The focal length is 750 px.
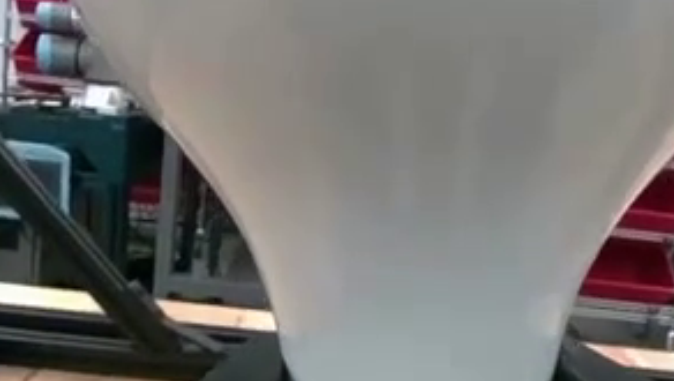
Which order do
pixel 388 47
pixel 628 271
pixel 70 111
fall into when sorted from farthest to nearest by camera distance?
pixel 628 271, pixel 70 111, pixel 388 47

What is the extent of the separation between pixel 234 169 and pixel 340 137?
0.57 inches

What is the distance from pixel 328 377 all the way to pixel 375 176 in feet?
0.084

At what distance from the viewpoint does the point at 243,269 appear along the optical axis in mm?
2646

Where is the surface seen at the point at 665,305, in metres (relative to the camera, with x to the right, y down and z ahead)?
(1.407, 0.495, 3.154)

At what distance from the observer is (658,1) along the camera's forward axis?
0.070 m

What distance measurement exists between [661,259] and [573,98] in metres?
3.380

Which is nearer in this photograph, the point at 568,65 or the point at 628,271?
the point at 568,65

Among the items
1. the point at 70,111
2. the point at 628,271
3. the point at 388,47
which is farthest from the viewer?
the point at 628,271

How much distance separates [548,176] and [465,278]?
0.046ft

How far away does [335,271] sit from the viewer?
0.083 metres

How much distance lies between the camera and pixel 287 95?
0.075 meters

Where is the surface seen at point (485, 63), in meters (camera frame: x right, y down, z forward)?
(0.014, -0.012, 0.070)

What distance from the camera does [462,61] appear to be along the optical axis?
0.070 m

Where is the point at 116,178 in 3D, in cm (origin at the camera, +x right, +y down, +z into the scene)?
(-62.1, -3.0, 212.4)

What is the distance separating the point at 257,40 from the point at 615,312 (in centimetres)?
340.3

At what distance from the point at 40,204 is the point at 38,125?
1736 millimetres

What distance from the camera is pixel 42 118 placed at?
2093 millimetres

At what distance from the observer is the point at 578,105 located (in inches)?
2.89

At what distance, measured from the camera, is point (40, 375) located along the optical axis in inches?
19.57

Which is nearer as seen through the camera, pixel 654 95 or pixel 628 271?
pixel 654 95

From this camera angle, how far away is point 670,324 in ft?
10.351

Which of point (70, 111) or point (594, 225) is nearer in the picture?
point (594, 225)
